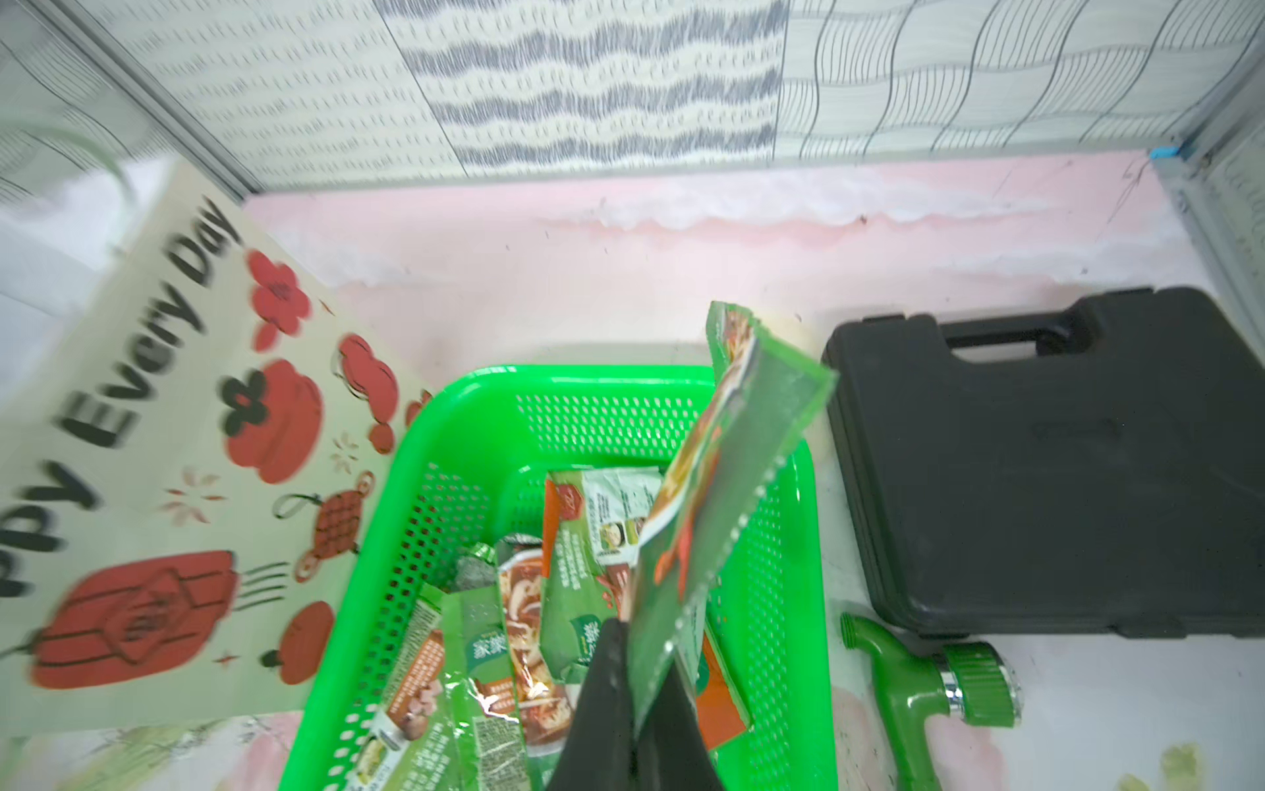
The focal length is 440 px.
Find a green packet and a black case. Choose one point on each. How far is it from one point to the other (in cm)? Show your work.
Green packet: pixel (476, 646), depth: about 26.7 cm
Black case: pixel (1056, 482), depth: about 25.0 cm
Gap across the image: about 34.8 cm
Depth gap = 26.7 - 25.0 = 1.7 cm
Straight-line distance = sqrt(gap across the image^2 + depth gap^2) = sqrt(34.8^2 + 1.7^2) = 34.8 cm
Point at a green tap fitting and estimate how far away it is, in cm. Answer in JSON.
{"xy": [959, 682], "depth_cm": 24.3}
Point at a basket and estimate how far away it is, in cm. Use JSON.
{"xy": [516, 424], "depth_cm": 34.8}
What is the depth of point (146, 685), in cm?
17.6
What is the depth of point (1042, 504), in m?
0.247
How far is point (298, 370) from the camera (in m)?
0.239
